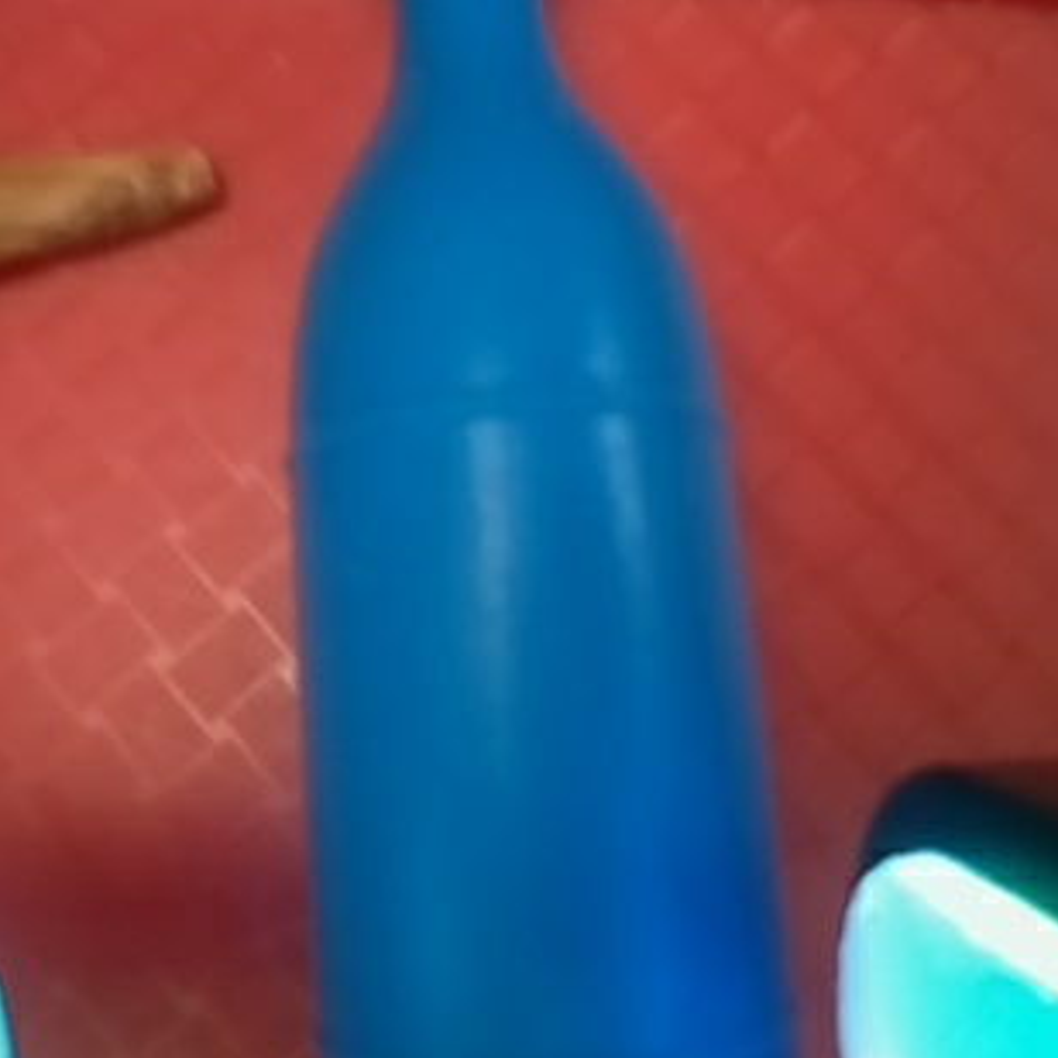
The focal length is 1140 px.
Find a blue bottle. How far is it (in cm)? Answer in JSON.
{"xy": [530, 637], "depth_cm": 8.0}
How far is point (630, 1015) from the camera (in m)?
0.076
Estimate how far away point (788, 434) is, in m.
0.111
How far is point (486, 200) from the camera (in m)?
0.088
